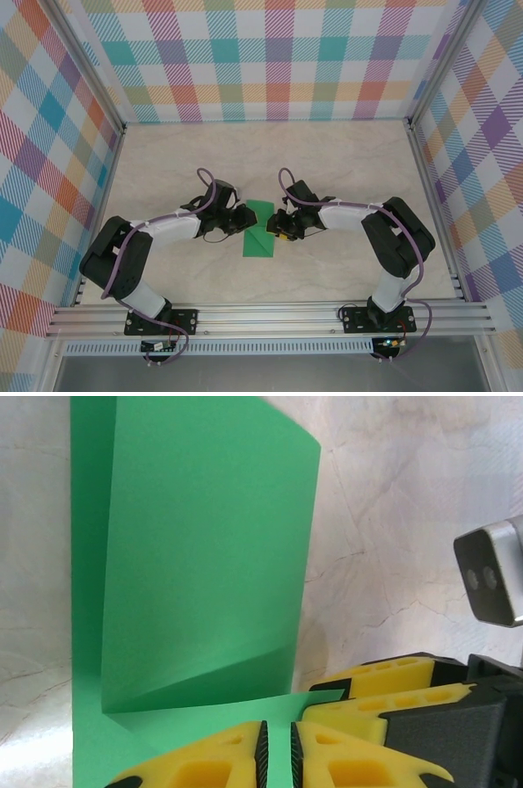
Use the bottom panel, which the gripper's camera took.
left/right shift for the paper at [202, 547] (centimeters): left 2.6
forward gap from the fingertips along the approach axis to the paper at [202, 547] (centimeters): 5.0
